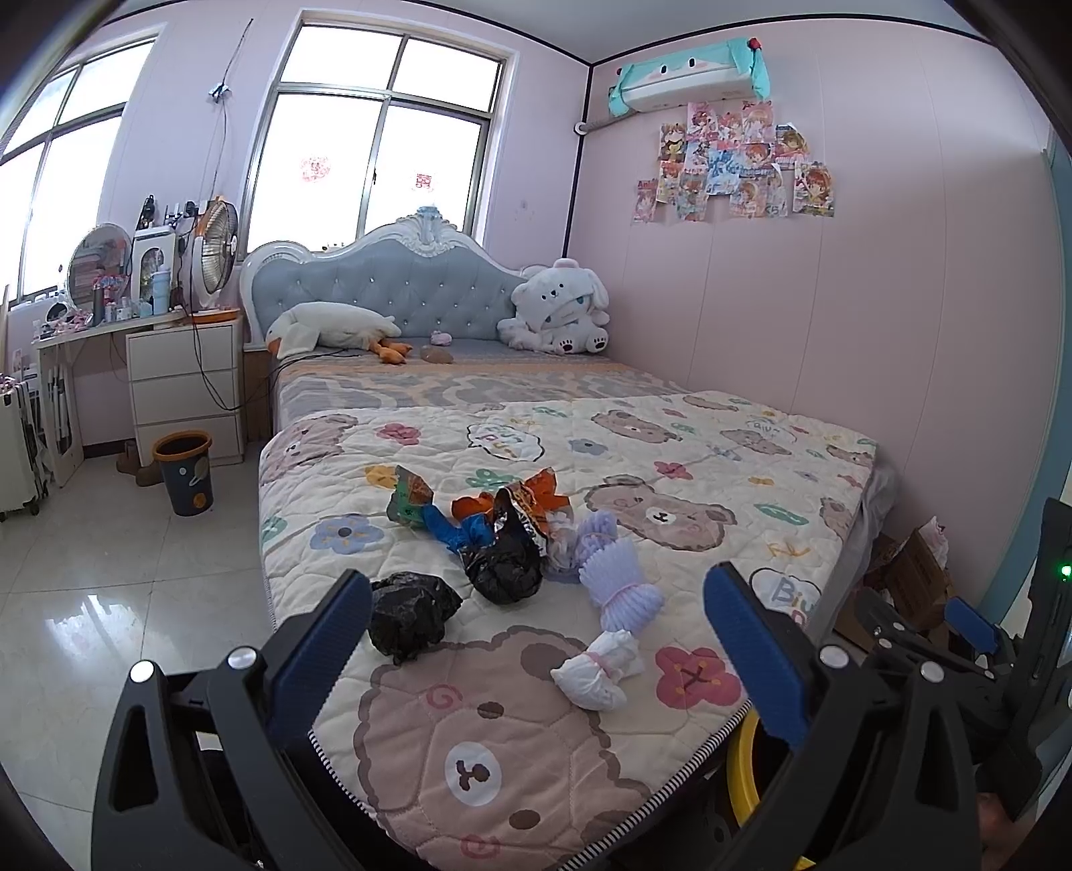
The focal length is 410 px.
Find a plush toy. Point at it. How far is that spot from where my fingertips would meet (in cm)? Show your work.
Where the fingertips would meet: at (536, 563), depth ≈ 13.1 cm
Plush toy: at (560, 303), depth ≈ 227.4 cm
Ahead = object depth - fingertip depth = 227.4 - 13.1 = 214.3 cm
Right of the fingertips ≈ 13.7 cm
Down from the fingertips ≈ -91.8 cm
Total distance = √(ahead² + right² + down²) = √(214.3² + 13.7² + (-91.8)²) = 233.5 cm
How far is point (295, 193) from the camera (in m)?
1.67
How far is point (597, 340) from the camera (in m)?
2.39
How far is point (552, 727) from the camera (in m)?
0.24
